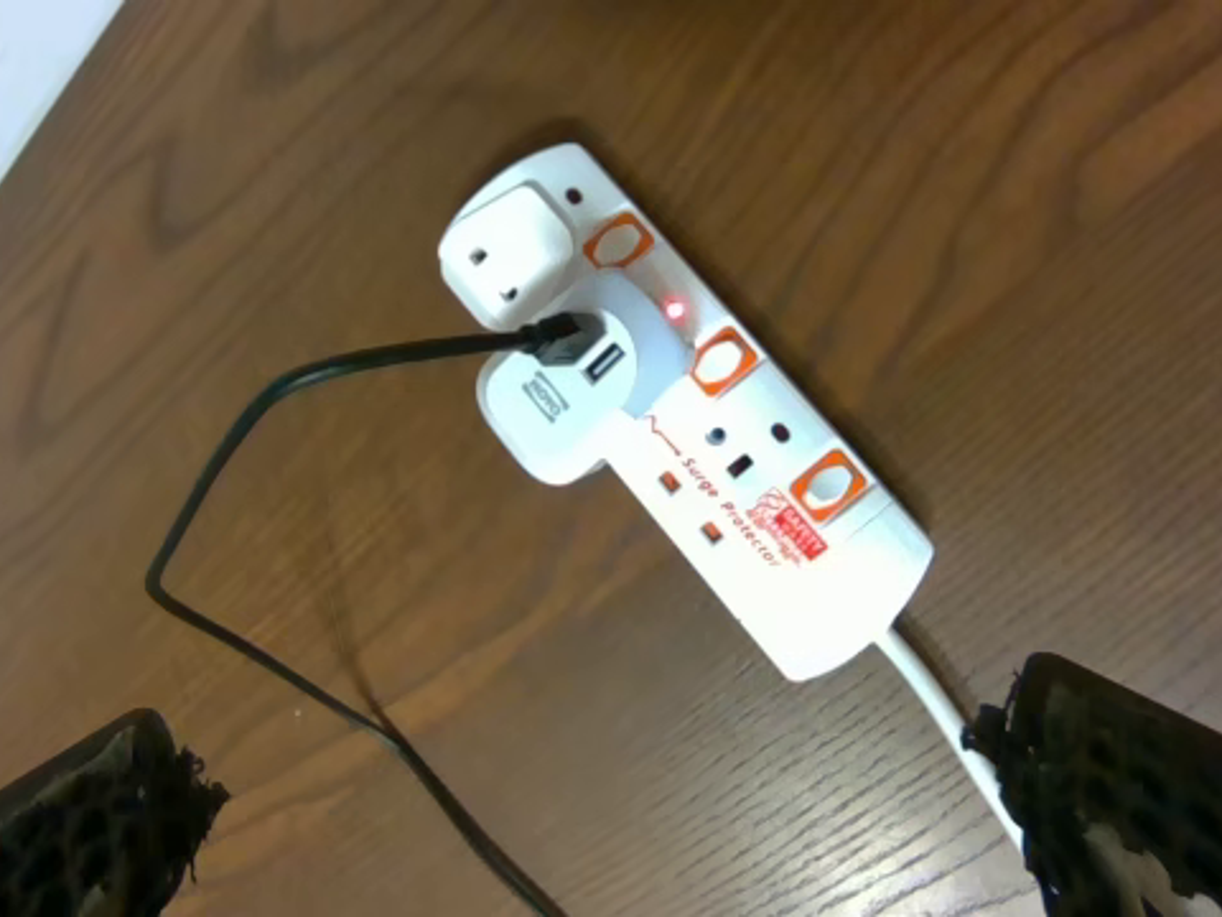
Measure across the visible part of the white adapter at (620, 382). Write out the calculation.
Real size ≈ 20.5 cm
Endpoints: (465, 207), (859, 650)
Size in the image = sqrt((859 - 465)^2 + (650 - 207)^2) = 593 px
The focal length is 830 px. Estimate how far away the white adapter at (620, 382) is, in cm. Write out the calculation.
Depth = focal length * real size / size in the image = 830 * 20.5 / 593 = 28.7 cm
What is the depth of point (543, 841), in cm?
34.4
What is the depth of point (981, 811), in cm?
28.4
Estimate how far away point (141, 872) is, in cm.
8.7
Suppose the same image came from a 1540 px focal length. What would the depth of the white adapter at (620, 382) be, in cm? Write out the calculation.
Depth = focal length * real size / size in the image = 1540 * 20.5 / 593 = 53.2 cm
